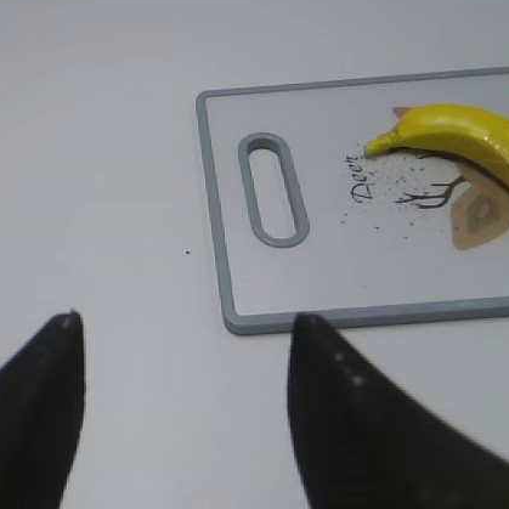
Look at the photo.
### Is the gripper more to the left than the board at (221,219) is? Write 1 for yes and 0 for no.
1

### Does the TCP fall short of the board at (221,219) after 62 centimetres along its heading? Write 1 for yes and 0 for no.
0

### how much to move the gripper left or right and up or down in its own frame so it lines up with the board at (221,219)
2.8 centimetres right, 8.6 centimetres down

